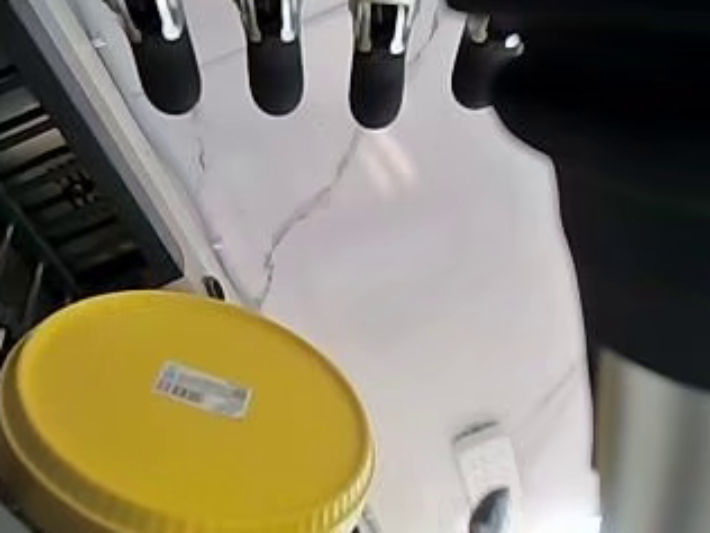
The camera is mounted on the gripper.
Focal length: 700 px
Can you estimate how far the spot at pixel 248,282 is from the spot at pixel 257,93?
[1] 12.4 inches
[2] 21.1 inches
2
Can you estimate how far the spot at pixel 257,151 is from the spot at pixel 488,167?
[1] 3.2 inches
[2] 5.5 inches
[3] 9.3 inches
3
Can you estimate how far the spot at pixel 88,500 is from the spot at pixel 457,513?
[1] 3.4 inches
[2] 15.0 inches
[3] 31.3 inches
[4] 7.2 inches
3
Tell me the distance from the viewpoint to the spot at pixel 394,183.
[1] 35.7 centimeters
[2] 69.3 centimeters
2
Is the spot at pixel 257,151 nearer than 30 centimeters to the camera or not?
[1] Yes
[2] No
2
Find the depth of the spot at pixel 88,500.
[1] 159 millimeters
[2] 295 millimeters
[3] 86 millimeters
2
